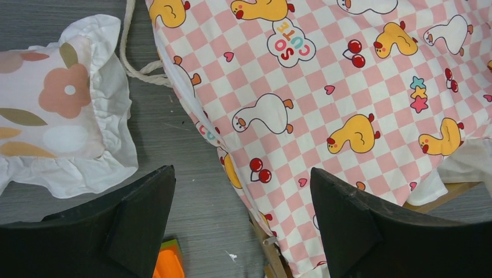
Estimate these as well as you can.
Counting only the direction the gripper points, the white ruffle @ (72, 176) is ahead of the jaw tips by 3.0 inches.
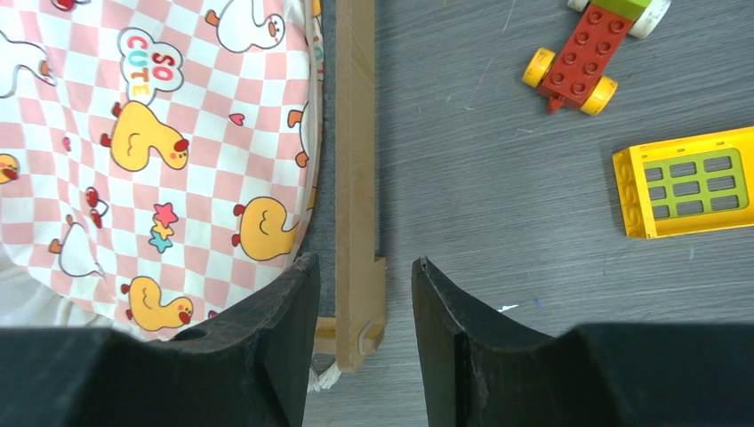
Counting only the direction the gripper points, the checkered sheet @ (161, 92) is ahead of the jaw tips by 4.6 inches.
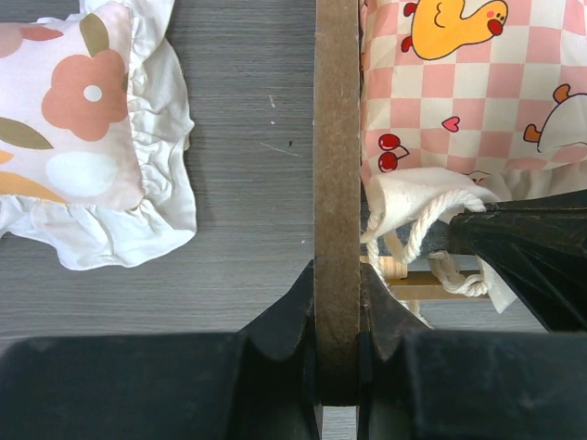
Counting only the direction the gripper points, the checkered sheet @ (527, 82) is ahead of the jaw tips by 3.6 inches.
